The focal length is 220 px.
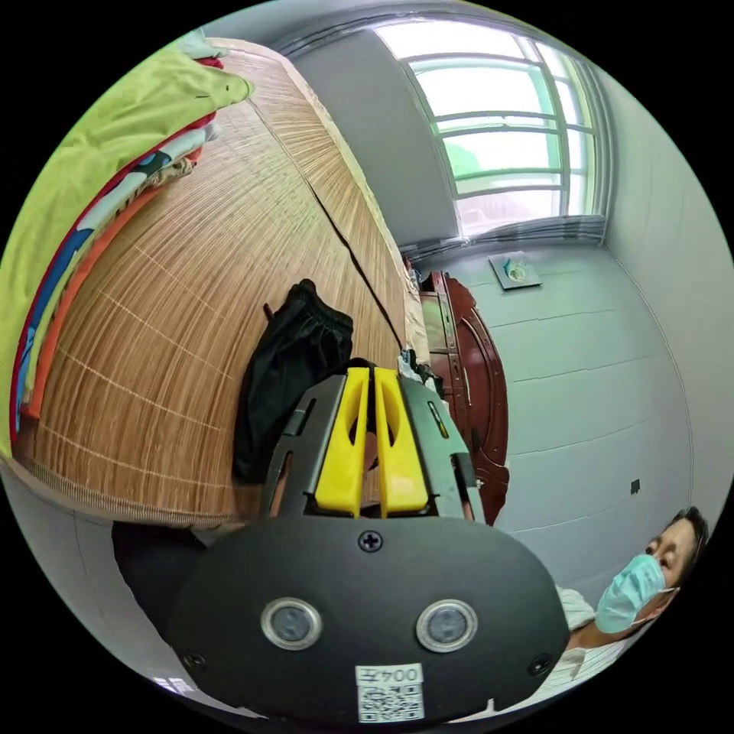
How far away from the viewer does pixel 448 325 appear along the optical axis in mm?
2532

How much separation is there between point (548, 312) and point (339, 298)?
3158mm

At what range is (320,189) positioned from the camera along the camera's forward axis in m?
0.766

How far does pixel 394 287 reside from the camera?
1.772m

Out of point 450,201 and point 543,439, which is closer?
point 543,439

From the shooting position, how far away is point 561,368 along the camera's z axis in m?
2.036

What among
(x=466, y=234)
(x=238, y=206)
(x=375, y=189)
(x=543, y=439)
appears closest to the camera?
(x=238, y=206)

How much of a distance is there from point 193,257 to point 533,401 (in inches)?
113.04

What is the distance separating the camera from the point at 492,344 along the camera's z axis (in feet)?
7.794

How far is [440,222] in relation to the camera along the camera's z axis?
111.99 inches

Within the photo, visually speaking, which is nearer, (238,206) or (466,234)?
(238,206)

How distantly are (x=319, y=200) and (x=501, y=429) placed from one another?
7.820ft

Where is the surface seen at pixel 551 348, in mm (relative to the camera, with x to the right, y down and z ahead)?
(2357, -329, 2178)

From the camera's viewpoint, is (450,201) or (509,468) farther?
(450,201)

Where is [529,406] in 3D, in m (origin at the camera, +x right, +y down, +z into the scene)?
(1.822, 0.369, 2.035)

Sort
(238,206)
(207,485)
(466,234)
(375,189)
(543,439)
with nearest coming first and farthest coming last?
(207,485) < (238,206) < (543,439) < (375,189) < (466,234)

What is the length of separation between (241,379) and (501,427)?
2.315 metres

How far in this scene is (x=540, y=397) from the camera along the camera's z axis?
79.45 inches

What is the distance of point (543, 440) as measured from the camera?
5.984ft

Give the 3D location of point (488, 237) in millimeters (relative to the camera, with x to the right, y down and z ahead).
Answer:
(2064, -2345, 2935)

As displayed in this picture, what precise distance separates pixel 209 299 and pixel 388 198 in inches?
131.49

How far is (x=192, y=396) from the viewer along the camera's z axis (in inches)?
11.14

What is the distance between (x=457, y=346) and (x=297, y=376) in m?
2.237
